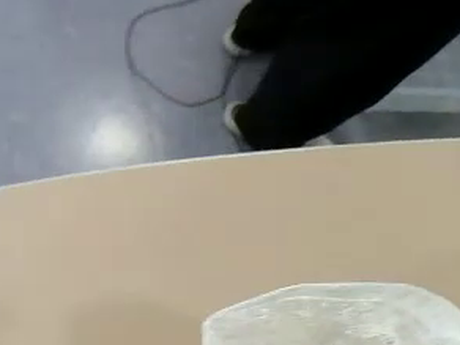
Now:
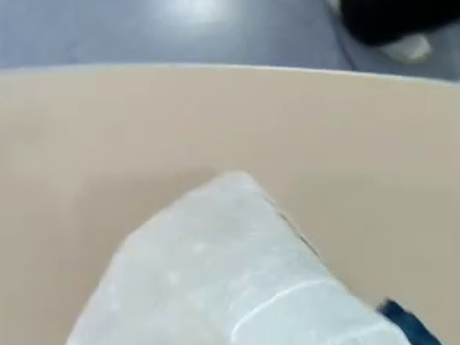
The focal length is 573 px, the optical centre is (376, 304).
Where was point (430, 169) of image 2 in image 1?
[316, 237]
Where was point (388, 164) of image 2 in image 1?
[268, 242]
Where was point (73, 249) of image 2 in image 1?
out of view
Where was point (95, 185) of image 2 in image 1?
out of view
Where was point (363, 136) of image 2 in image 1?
[235, 218]
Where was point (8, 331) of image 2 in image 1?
out of view
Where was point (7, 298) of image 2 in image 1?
out of view
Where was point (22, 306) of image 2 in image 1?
out of view
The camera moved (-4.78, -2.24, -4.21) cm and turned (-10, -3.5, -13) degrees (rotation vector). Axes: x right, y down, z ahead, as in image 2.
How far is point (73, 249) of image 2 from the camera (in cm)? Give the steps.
Same point in image 1: out of view, so can't triangulate
Depth by eye ≈ 39.2 cm
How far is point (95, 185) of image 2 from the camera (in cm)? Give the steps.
Same point in image 1: out of view, so can't triangulate
Depth by eye ≈ 39.3 cm
